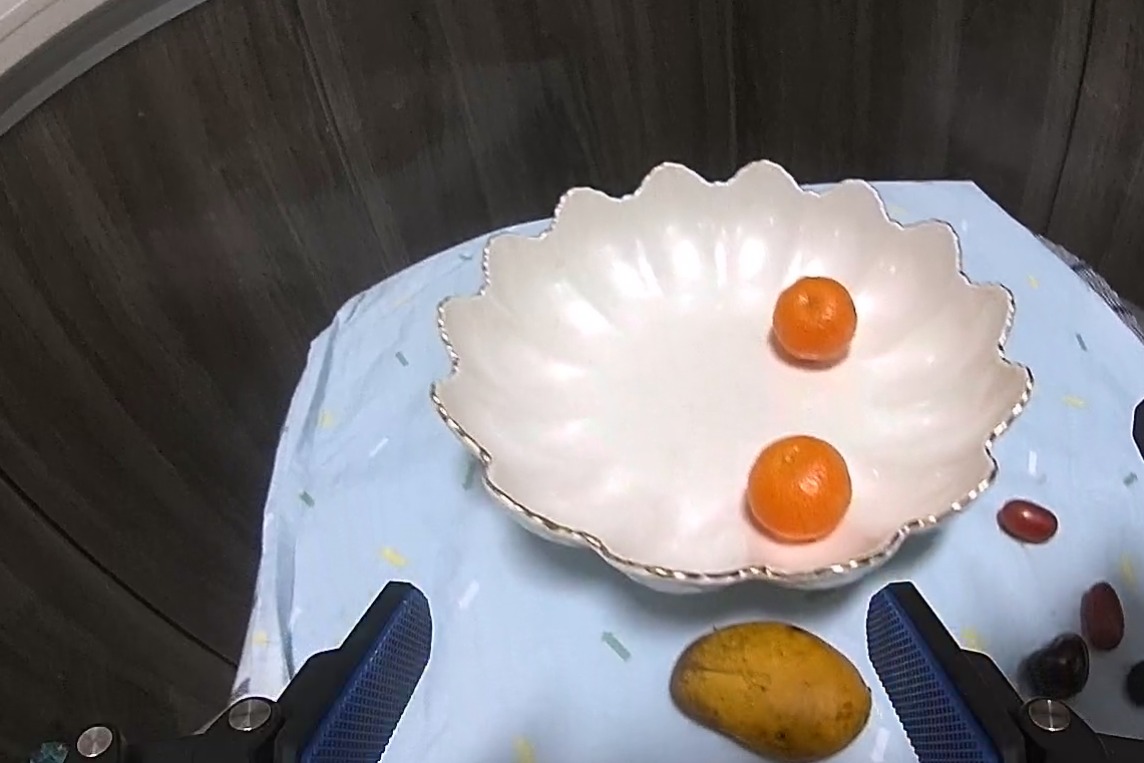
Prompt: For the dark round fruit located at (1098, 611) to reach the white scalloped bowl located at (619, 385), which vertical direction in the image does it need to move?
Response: up

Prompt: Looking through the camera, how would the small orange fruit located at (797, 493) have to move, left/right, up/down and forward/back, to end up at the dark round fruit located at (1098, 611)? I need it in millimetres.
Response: right: 139 mm; down: 55 mm; back: 31 mm

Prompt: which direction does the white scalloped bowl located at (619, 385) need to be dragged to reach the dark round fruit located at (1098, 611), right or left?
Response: right

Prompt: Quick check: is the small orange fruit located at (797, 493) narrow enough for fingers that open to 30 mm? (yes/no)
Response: no

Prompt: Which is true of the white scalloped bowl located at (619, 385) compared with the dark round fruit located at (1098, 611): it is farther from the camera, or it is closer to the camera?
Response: farther

